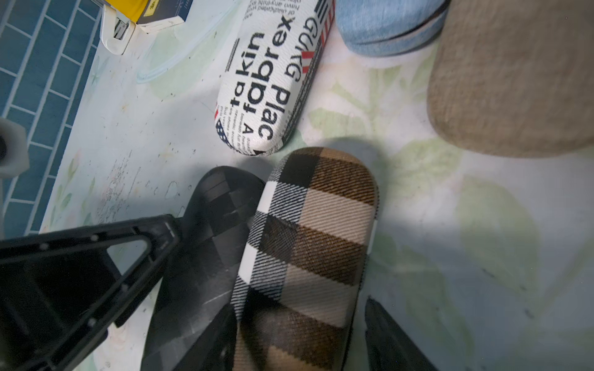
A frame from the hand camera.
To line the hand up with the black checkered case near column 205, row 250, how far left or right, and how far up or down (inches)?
2.2 left, 0.1 up
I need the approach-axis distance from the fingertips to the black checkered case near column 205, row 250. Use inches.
1.3
